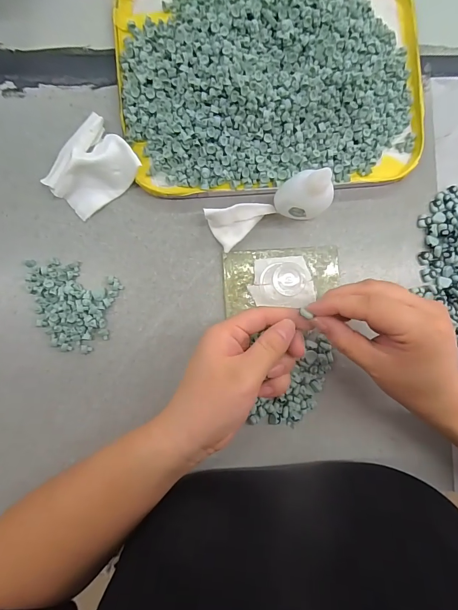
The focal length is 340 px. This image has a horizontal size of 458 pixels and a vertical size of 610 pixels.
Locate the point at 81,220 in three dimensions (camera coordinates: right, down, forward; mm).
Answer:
(-134, -76, 304)

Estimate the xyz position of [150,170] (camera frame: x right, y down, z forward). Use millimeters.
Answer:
(-70, -121, 302)

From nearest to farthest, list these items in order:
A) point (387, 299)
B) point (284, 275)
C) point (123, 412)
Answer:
point (387, 299) < point (284, 275) < point (123, 412)

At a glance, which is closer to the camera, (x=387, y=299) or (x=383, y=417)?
(x=387, y=299)

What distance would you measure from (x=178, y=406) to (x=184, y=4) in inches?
13.89

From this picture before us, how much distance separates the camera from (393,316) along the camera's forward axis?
0.696ft

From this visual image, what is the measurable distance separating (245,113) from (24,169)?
204 millimetres

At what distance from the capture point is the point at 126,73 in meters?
0.302

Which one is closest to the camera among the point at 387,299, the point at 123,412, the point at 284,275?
the point at 387,299

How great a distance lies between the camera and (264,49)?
0.299 meters

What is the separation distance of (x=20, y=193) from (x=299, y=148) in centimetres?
25.4

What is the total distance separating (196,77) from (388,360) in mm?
279

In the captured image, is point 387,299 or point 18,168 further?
point 18,168

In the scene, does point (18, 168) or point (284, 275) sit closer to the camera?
point (284, 275)

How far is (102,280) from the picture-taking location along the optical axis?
12.01 inches

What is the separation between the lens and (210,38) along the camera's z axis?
11.49 inches

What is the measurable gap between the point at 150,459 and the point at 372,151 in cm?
31.9

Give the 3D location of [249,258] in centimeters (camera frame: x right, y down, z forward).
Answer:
(1.9, -4.3, 30.7)

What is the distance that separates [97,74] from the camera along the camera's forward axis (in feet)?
1.018

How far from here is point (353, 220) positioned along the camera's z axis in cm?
31.9

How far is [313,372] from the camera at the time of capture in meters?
0.304

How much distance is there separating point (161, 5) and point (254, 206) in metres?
0.207

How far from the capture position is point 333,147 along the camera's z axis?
11.94 inches
